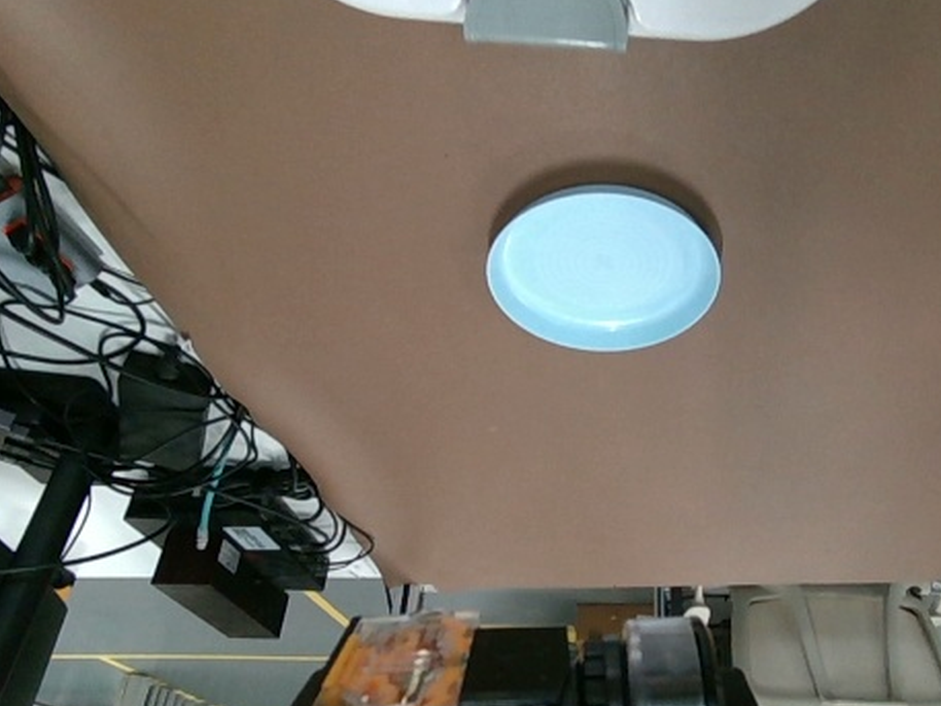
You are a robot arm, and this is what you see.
How far does the camera sit from the blue plate, in cm?
64.9 cm, roughly.
how wide would u say the blue plate is
In cm, please.
Probably around 18.6 cm.
